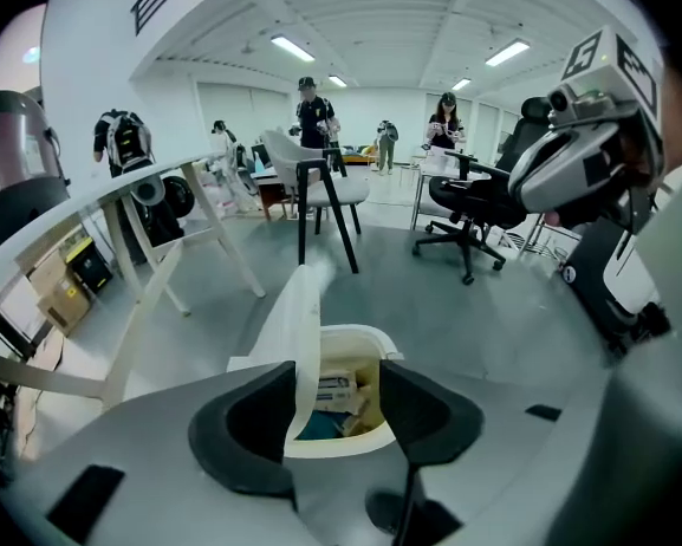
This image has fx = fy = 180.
### Of the spot at 439,280 and the spot at 190,219, which is a longer way from the camera?
The spot at 190,219, I'd say.

### Does the spot at 359,398 fall at a range of less than 20cm from the camera?
No.

### What's the camera depth reading for the spot at 449,320? No need to be exact.
That's 78cm.

### What depth would a depth sensor at the camera report for the spot at 394,200? No need to be exact.
That's 273cm.

### So is the spot at 246,127 further from the camera than 200cm, would you say?
Yes.

### Distance of the spot at 241,348 from the lens? No need to be exact.
The spot at 241,348 sits about 72cm away.

